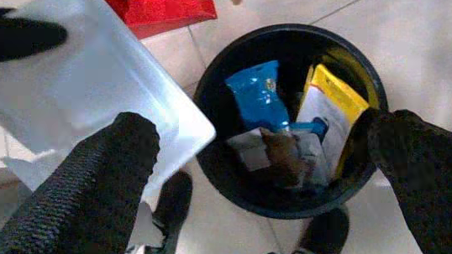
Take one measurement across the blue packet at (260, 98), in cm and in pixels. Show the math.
Physical size ≈ 10.7 cm
Endpoints: (250, 68), (271, 131)
Size in the image = sqrt((271 - 250)^2 + (131 - 68)^2) = 66 px
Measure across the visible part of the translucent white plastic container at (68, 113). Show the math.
Physical size ≈ 12.0 cm
Endpoints: (8, 166), (144, 48)
Size in the image = sqrt((144 - 8)^2 + (166 - 48)^2) = 180 px
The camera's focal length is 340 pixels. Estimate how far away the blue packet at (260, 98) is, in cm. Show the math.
Depth = focal length * physical size / size in the image = 340 * 10.7 / 66 = 55.1 cm
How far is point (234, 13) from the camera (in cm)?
74.9
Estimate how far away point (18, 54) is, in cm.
22.7
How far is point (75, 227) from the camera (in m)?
0.060
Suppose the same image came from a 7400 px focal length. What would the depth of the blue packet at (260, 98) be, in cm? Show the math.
Depth = focal length * physical size / size in the image = 7400 * 10.7 / 66 = 1199.7 cm
